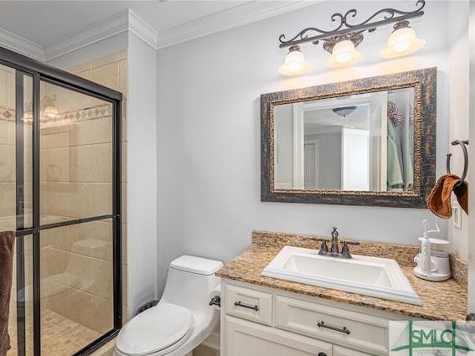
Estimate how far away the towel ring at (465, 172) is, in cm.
97.6
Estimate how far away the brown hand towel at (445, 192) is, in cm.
102.5
